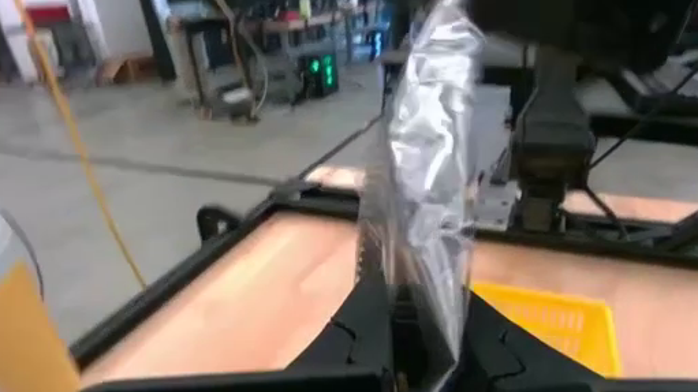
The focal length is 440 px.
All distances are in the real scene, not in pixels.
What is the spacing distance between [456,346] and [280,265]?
0.48 meters

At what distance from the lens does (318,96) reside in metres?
5.03

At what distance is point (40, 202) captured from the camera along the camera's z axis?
2.94 meters

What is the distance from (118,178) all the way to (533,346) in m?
3.59

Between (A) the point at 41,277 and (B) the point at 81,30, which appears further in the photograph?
(B) the point at 81,30

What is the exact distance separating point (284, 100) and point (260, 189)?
2294mm

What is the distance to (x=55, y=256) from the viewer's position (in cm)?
229.5

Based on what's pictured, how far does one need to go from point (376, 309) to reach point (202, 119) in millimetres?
4772

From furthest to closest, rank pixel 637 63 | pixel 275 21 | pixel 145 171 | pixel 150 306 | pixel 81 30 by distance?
pixel 81 30, pixel 275 21, pixel 145 171, pixel 150 306, pixel 637 63

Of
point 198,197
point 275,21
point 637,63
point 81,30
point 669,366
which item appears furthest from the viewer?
point 81,30

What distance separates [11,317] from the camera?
21.2 cm

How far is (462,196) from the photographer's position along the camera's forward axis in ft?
0.25

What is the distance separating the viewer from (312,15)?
16.383ft

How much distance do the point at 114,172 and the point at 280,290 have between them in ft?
10.84

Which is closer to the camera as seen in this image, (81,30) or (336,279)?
(336,279)

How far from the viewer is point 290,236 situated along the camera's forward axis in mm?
592

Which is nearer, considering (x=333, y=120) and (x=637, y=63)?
(x=637, y=63)

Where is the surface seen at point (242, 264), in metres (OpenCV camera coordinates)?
(-0.128, 0.083, 0.538)

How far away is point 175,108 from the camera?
502.8 cm

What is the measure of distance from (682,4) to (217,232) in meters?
0.54

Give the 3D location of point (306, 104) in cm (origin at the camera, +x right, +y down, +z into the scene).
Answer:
(-44.6, -97.3, 477.7)

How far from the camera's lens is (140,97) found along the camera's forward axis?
5.42 metres

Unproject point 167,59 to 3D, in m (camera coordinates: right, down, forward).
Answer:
(-2.265, -1.703, 5.652)
